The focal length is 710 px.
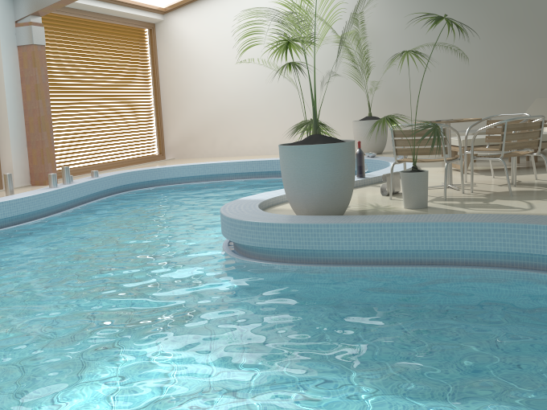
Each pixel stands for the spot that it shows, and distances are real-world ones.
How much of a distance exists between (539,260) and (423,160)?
92.0 inches

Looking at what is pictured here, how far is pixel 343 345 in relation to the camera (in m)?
3.65

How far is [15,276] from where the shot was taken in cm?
575

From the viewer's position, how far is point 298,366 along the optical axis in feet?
11.1

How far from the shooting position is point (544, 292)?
439 cm

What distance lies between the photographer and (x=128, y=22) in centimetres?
1448

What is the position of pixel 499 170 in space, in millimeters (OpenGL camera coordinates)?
(2877, 449, -9150)

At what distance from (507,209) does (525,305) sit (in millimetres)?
1978

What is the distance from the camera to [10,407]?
3.09m

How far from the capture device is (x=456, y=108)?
1372 centimetres

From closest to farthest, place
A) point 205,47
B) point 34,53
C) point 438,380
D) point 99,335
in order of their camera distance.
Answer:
point 438,380, point 99,335, point 34,53, point 205,47

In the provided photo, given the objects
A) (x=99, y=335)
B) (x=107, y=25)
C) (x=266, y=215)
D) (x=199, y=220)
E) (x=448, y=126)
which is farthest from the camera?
(x=107, y=25)

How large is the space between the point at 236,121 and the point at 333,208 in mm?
9516

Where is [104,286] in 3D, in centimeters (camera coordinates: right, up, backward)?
(-124, -60, -523)

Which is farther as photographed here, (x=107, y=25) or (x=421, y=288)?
(x=107, y=25)

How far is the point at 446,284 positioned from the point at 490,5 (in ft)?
32.7

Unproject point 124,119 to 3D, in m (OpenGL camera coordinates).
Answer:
(-3.11, 1.79, -14.77)

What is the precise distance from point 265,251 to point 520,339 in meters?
2.57

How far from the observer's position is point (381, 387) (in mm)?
3077

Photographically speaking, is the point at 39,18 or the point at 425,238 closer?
the point at 425,238

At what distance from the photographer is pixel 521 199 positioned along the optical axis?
6.47 meters

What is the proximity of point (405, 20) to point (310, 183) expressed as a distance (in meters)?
8.89

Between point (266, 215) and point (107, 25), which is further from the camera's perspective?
point (107, 25)
